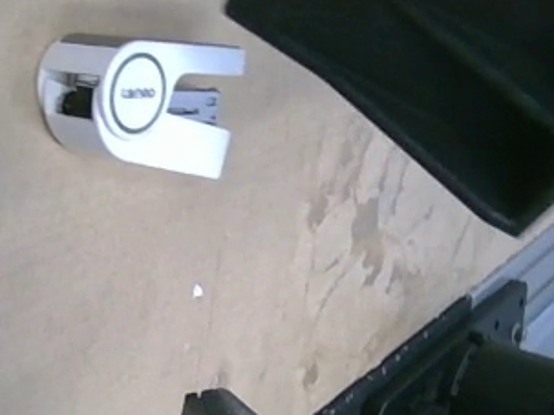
Roughly how far is the spot at pixel x=277, y=357 from the spot at pixel x=256, y=125 in the actual scene?
1: 0.028 meters 2: 0.055 meters 3: 0.107 meters 4: 0.209 meters
Answer:
3: 0.107 meters
At what distance from the camera does the spot at pixel x=467, y=8 appear?
1: 0.670 meters 2: 1.342 meters 3: 0.167 meters 4: 0.334 meters
Answer:
3: 0.167 meters
Could you estimate how far the spot at pixel x=138, y=395 is from the camera?
1: 0.272 meters 2: 0.131 meters
Answer:
1: 0.272 meters
Measure the straight-line distance from the spot at pixel x=138, y=395 to the spot at pixel x=467, y=8.
1: 0.170 meters 2: 0.100 meters
Answer:
1: 0.170 meters
